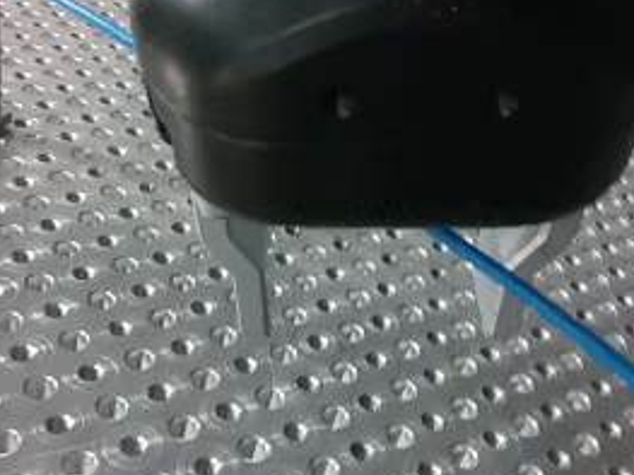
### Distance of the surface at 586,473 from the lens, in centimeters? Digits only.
21.9

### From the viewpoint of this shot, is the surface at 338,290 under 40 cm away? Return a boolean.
True

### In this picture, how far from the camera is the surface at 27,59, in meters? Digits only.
0.357

